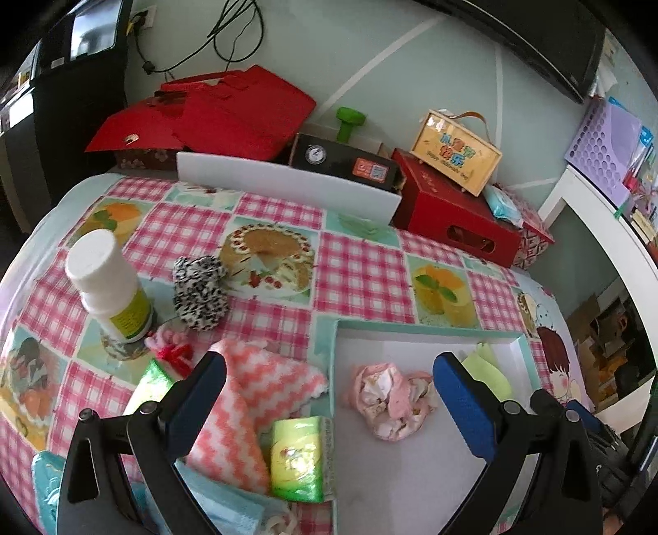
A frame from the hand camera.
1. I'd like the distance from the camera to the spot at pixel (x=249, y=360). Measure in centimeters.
18.4cm
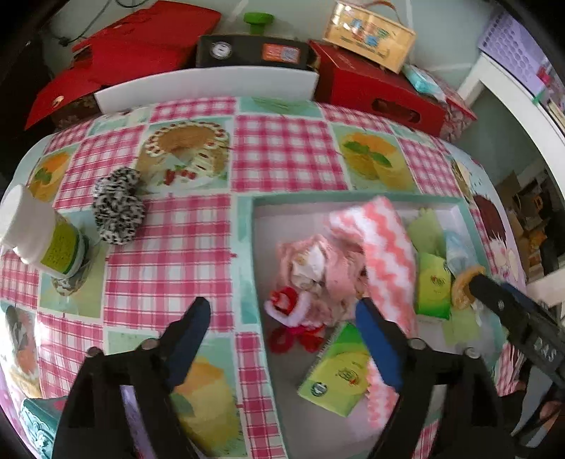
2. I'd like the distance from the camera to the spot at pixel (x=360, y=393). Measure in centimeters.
12.2cm
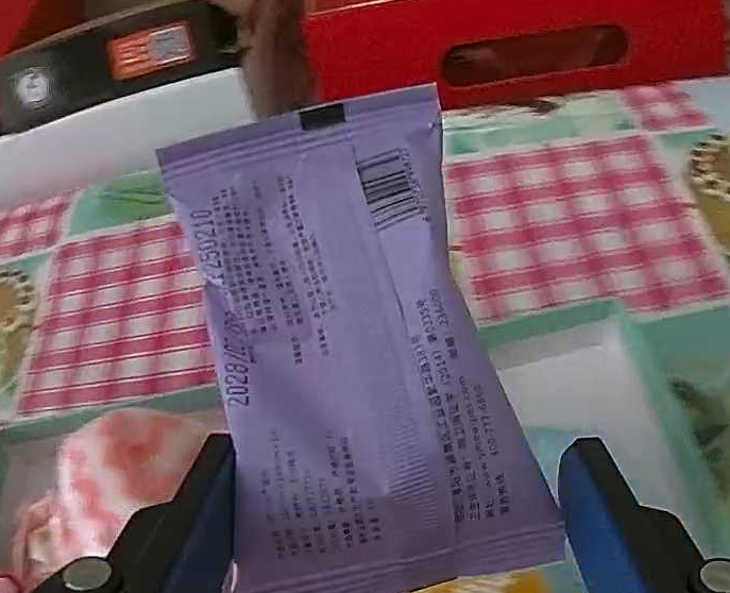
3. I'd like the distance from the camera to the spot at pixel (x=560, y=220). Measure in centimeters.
32.1cm
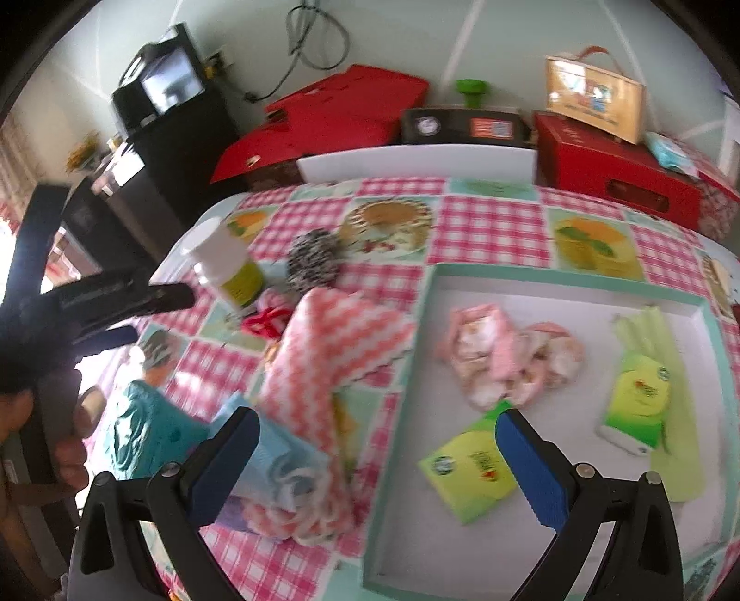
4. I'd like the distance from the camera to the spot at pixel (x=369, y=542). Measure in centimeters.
12.2cm
